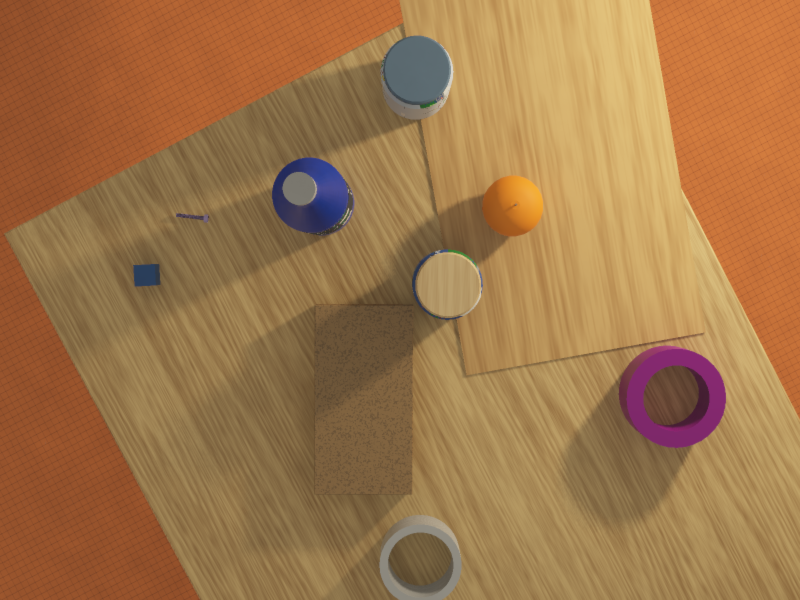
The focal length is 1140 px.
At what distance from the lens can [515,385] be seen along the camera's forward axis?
4.431ft

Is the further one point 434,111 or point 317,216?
point 434,111

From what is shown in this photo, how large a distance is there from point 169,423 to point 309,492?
0.186m

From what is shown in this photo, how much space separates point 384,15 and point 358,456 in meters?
1.002

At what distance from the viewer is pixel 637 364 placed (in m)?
1.313

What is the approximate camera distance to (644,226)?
134.0cm

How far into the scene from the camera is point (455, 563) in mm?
1311

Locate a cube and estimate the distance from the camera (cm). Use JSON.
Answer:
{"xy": [146, 275], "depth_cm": 132.1}

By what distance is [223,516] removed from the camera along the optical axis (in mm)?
1357

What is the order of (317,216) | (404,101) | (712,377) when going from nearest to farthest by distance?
1. (317,216)
2. (404,101)
3. (712,377)

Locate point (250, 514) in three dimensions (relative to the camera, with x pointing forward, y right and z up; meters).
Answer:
(1.357, -0.178, -0.256)

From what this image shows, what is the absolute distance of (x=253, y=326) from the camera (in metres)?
1.348

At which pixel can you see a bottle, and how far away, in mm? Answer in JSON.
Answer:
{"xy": [312, 197], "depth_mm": 1042}

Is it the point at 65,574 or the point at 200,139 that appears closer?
the point at 200,139

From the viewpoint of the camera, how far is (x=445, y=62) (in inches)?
47.65

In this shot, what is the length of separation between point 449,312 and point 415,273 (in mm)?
59

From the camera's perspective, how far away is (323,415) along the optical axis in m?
1.318

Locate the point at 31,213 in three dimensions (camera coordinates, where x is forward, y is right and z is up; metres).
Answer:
(2.059, -0.666, 0.156)

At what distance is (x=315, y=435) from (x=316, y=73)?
42.3 cm
